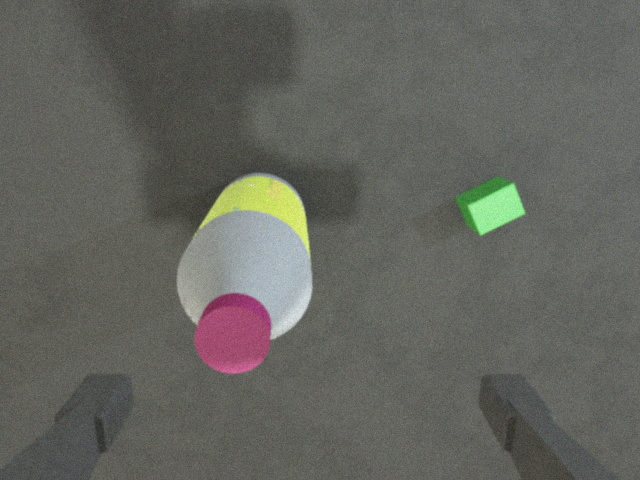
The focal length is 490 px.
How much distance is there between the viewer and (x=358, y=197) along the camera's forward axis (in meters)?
0.38

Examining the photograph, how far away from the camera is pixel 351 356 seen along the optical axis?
0.42 metres

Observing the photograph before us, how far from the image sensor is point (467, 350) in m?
0.43

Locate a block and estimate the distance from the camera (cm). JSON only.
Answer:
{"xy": [490, 205], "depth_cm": 35.7}

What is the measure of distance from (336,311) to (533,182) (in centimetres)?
18.6

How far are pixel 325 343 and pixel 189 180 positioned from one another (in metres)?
0.17

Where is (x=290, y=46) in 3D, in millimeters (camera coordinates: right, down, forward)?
(-21, -135, 345)

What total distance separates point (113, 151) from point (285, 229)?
0.18 m

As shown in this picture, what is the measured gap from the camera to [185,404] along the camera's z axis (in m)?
0.43

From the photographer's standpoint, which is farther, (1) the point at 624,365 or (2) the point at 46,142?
(1) the point at 624,365

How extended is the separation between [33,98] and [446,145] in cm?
29.8

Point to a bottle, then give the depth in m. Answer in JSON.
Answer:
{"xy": [246, 272], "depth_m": 0.220}

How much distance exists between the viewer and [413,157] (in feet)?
1.23

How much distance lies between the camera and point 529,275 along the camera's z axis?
40.8cm

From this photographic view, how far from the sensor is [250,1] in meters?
0.34

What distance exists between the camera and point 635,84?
0.37 meters

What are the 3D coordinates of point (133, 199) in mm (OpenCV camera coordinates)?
(-140, -30, 371)

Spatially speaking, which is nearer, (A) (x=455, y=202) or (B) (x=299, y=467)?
(A) (x=455, y=202)
